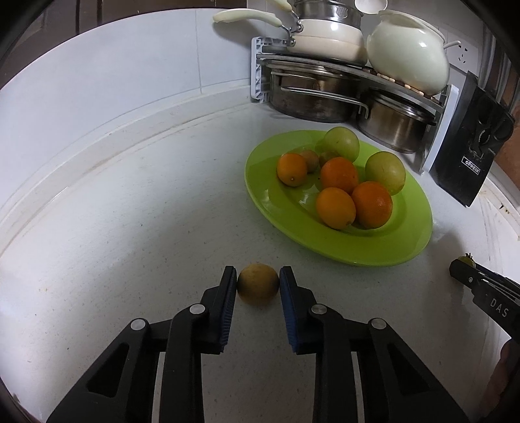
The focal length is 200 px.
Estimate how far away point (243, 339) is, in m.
0.113
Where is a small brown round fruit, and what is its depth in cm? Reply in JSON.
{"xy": [257, 285], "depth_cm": 11.4}
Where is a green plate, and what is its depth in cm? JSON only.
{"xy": [392, 244], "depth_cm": 14.4}
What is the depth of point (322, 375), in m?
0.045
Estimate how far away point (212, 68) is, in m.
0.318
